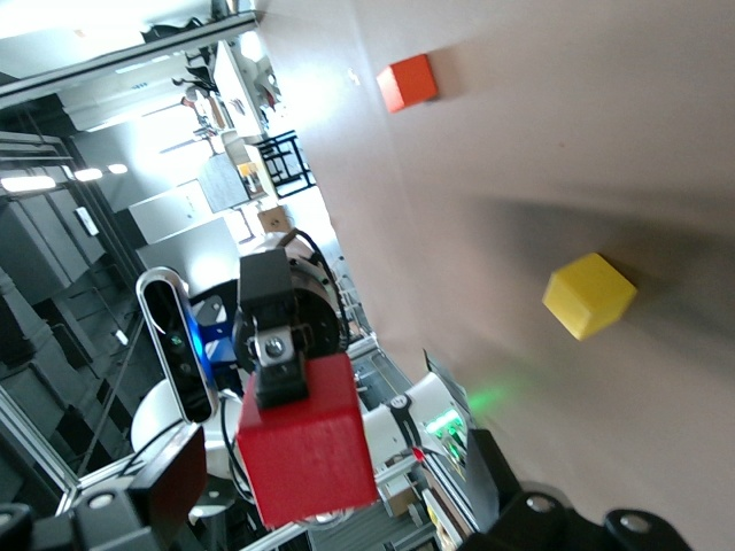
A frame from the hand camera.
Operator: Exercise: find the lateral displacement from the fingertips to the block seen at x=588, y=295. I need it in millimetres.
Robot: About 197 millimetres to the right.
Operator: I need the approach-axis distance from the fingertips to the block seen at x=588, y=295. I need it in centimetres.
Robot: Around 21.2 centimetres to go.
